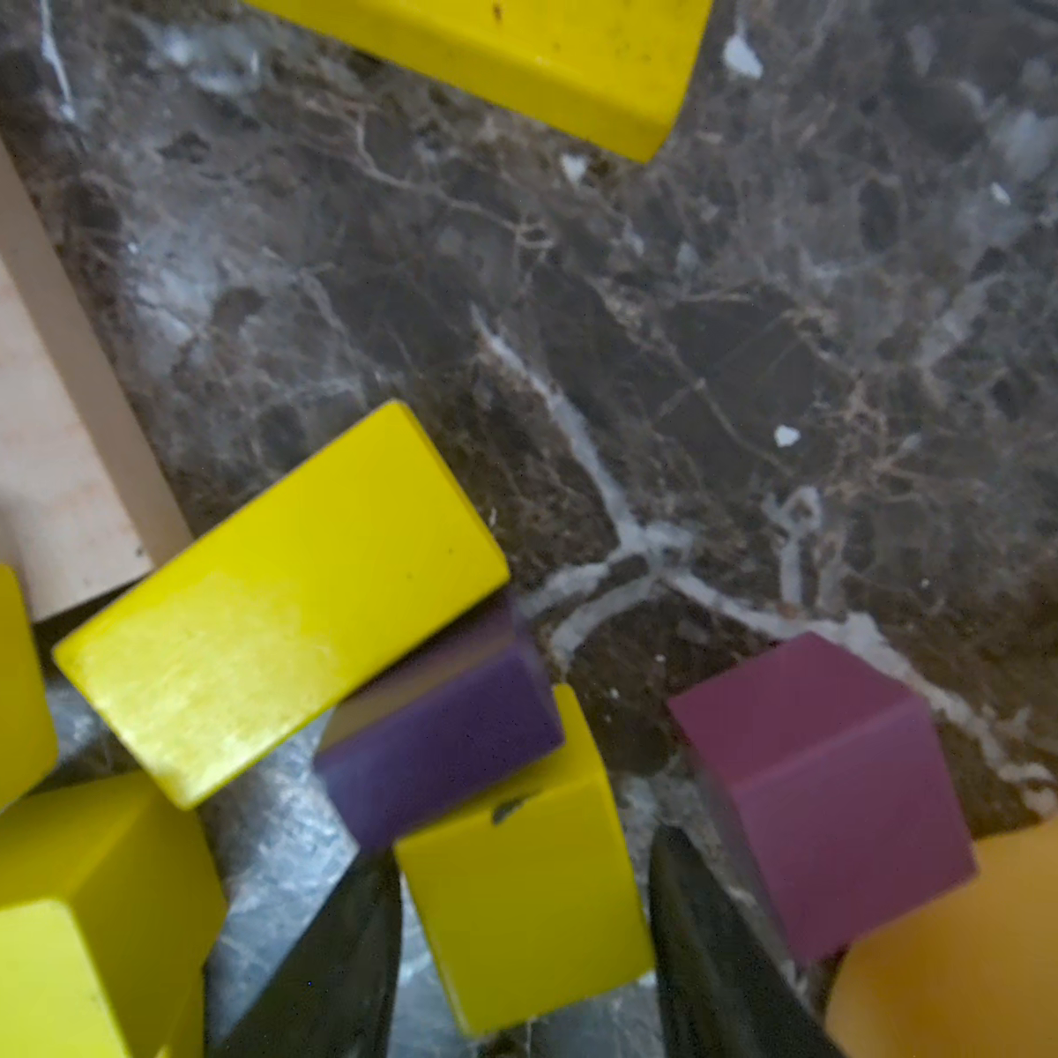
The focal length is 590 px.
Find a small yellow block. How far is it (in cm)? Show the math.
Position in the image: (523, 915)
Edge pixels: (414, 901), (620, 825)
Apparent size = √((620 - 414)² + (901 - 825)²) = 220 px
True size ≈ 2.8 cm
Depth = focal length · true size / apparent size = 590 · 2.8 / 220 = 7.5 cm
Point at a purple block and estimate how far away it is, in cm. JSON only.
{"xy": [441, 741], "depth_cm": 7.5}
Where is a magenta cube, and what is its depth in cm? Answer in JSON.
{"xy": [824, 778], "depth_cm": 8.2}
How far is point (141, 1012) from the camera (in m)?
0.082
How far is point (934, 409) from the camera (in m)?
0.106
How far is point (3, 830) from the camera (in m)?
0.092
